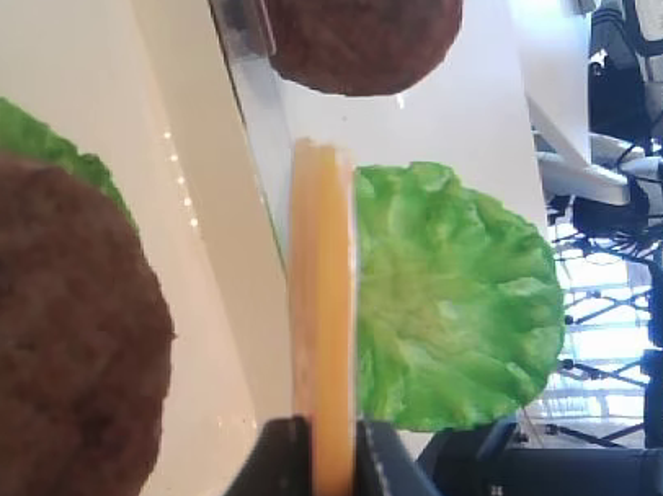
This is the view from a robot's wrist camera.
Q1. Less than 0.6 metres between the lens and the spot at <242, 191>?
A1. yes

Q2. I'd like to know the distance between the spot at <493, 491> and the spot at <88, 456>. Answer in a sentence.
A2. I'd say 0.355 metres.

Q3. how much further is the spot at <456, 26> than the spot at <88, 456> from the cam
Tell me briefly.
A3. Roughly 0.112 metres farther from the camera.

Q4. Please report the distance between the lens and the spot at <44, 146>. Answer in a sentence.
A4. It's roughly 0.199 metres from the lens.

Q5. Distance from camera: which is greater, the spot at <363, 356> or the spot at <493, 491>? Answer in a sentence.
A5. The spot at <493, 491> is more distant.

